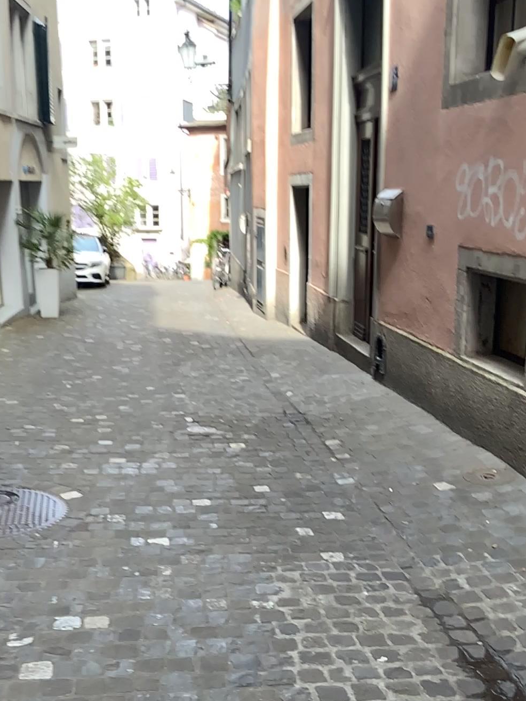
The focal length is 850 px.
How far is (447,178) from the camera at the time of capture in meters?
5.11

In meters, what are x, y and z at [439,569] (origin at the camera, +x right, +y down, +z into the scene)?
(0.69, 0.85, 3.29)

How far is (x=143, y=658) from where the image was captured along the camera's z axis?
8.52 ft

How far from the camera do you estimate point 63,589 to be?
9.95 feet

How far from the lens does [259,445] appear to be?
4.88m

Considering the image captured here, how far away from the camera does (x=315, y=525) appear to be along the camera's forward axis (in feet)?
12.3

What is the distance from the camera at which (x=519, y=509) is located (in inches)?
150

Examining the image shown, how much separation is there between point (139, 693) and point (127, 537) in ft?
3.88

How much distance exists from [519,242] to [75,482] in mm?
2498

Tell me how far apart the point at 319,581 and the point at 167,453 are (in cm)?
171

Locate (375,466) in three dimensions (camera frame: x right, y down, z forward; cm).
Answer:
(60, 61, 452)

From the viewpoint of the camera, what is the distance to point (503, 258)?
14.8 ft

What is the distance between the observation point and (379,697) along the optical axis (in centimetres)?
244

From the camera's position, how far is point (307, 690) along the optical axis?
247cm

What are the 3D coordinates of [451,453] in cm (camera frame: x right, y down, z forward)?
(103, 57, 465)
